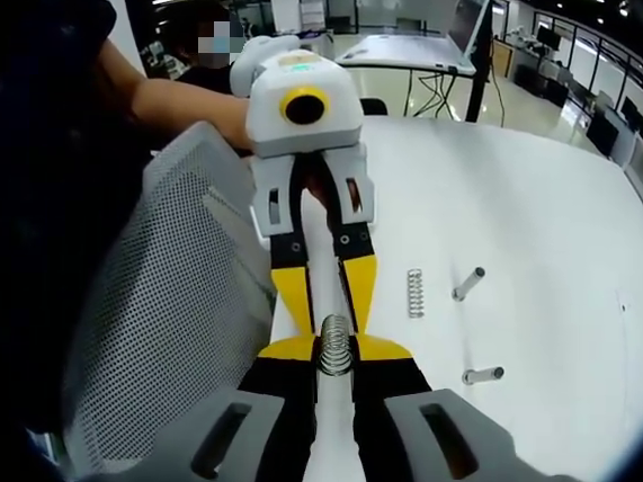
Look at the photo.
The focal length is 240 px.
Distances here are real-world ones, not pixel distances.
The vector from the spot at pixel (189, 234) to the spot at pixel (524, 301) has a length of 382 mm.
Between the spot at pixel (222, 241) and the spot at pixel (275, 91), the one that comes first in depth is the spot at pixel (275, 91).
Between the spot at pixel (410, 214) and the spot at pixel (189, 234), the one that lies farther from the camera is the spot at pixel (410, 214).
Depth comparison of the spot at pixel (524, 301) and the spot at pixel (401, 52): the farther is the spot at pixel (401, 52).
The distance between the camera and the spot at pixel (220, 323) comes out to 222 mm.
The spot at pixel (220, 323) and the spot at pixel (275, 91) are 217 mm apart.
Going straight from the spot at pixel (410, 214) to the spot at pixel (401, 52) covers 347 mm.
